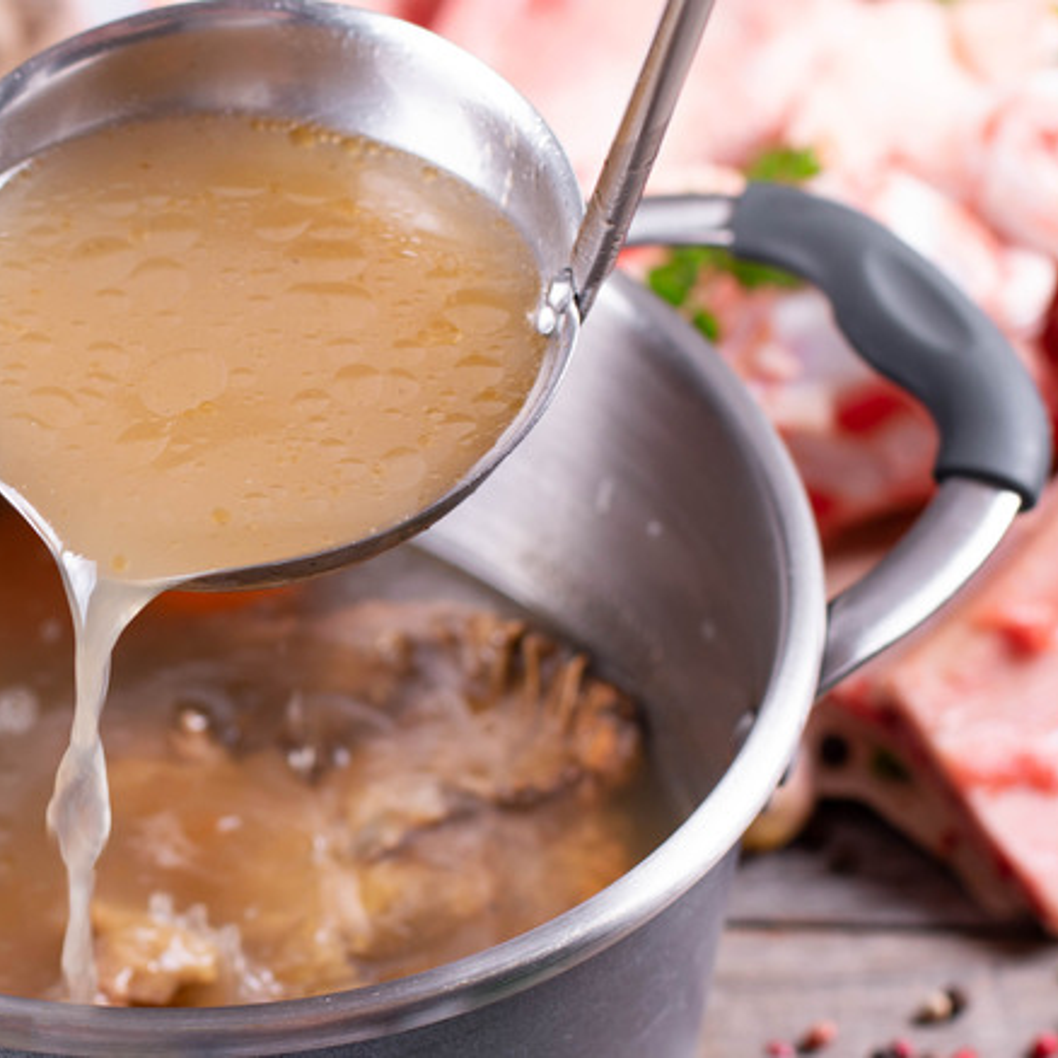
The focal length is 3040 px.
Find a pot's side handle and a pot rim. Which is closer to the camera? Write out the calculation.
Pot's side handle: at (909, 358), depth ~ 54.0 cm
Pot rim: at (73, 1020), depth ~ 43.0 cm
Depths: 43.0 < 54.0
Closer: pot rim
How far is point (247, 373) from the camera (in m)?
0.50
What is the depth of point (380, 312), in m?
0.51
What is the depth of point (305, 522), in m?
0.48
